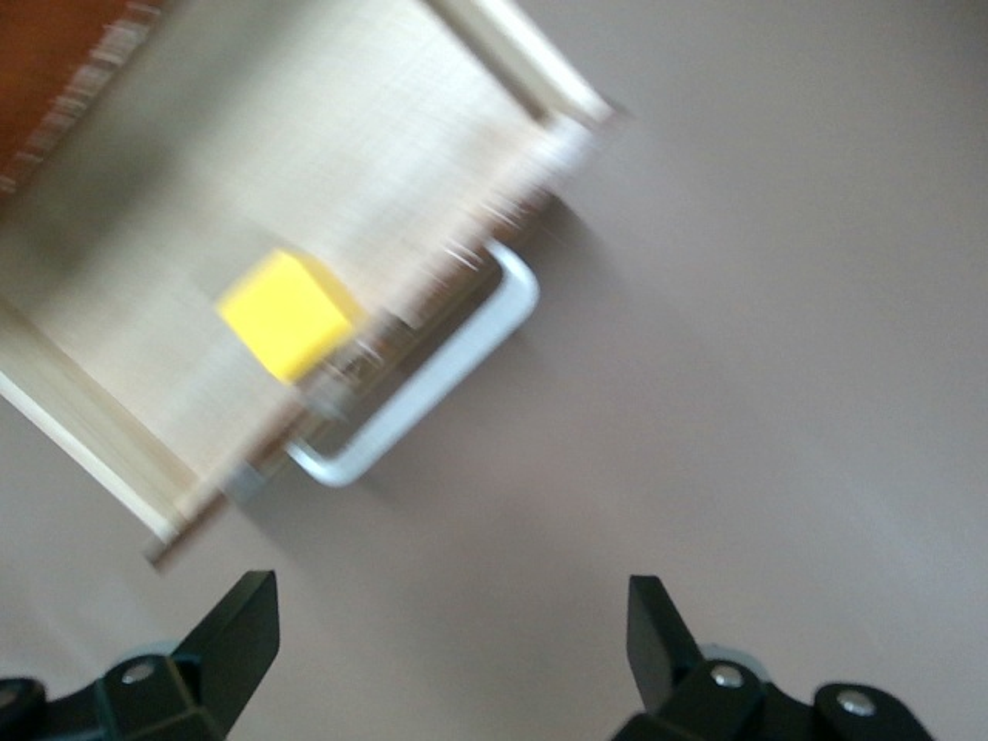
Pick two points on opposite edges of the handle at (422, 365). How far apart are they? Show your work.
Physical span ≈ 16.4 cm
Edge pixels: (313, 476), (524, 264)
Span in the image = √((524 - 313)² + (476 - 264)²) = 299 px
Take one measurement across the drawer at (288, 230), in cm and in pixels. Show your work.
Physical span ≈ 22.3 cm
Edge pixels: (128, 64), (405, 352)
Span in the image = √((405 - 128)² + (352 - 64)²) = 400 px
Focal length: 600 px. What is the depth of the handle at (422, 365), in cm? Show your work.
Depth = focal length × physical span / span in the image = 600 × 16.4 / 299 = 32.9 cm
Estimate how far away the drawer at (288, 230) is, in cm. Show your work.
Depth = focal length × physical span / span in the image = 600 × 22.3 / 400 = 33.5 cm
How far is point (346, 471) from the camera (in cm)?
32.9
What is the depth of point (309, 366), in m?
0.303
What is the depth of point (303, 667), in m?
0.500
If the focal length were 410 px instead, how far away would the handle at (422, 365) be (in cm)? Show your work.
Depth = focal length × physical span / span in the image = 410 × 16.4 / 299 = 22.5 cm
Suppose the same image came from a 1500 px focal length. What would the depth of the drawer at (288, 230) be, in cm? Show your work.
Depth = focal length × physical span / span in the image = 1500 × 22.3 / 400 = 83.6 cm
